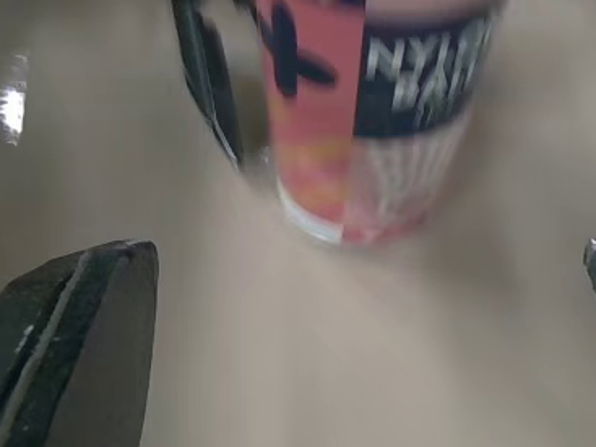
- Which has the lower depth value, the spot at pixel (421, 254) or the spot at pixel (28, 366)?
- The spot at pixel (28, 366).
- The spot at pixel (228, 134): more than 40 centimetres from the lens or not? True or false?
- False.
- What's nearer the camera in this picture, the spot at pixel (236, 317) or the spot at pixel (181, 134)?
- The spot at pixel (236, 317).
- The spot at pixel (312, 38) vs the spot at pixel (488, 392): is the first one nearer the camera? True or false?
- True.
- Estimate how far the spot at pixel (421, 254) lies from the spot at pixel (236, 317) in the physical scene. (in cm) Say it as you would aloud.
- Six centimetres.
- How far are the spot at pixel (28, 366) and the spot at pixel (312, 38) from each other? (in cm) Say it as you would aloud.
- Nine centimetres.
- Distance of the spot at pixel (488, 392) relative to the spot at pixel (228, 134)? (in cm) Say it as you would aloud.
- Eleven centimetres.
